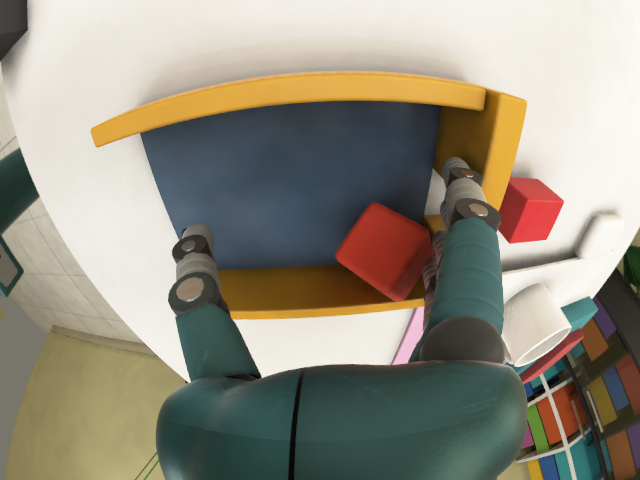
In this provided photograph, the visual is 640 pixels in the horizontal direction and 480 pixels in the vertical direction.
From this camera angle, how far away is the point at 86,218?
0.572 feet

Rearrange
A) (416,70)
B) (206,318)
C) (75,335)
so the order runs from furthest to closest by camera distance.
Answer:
(75,335), (416,70), (206,318)

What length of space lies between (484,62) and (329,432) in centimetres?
19.9

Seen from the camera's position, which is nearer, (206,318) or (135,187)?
(206,318)

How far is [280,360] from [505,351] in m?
0.333

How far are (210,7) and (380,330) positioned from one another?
34.8 cm

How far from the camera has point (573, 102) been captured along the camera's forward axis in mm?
120

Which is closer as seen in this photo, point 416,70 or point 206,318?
point 206,318

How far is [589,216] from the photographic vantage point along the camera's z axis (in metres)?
0.200

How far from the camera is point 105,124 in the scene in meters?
0.087

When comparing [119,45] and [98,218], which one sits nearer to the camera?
[119,45]

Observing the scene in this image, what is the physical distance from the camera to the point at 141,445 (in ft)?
3.828

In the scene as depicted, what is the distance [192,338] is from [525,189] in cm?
21.9

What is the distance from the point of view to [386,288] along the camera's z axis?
0.443ft

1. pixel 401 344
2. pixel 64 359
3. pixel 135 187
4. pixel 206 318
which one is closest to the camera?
pixel 206 318

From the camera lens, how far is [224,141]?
14.5 centimetres

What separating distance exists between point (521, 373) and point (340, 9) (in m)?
0.679

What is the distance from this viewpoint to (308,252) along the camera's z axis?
0.674 ft

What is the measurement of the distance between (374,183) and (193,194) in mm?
128

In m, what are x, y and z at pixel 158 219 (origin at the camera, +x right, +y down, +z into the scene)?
(-0.133, -0.017, 0.183)

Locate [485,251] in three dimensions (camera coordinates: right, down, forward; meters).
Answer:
(0.044, 0.003, 0.058)

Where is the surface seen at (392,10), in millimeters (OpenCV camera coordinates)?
(41, -131, 101)

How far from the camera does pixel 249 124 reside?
0.457 feet
